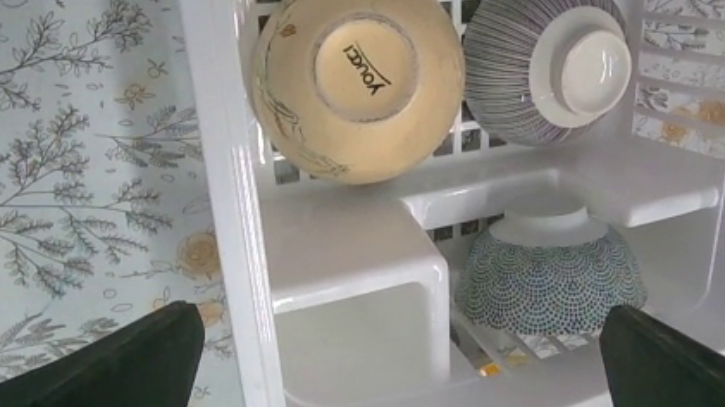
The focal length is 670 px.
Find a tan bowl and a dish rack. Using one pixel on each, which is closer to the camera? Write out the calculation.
Tan bowl: pixel (360, 62), depth ≈ 30.2 cm
Dish rack: pixel (371, 385), depth ≈ 35.2 cm
Comparison: 30.2 < 35.2
Answer: tan bowl
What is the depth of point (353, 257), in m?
0.337
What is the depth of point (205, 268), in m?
0.400
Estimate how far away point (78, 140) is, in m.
0.347
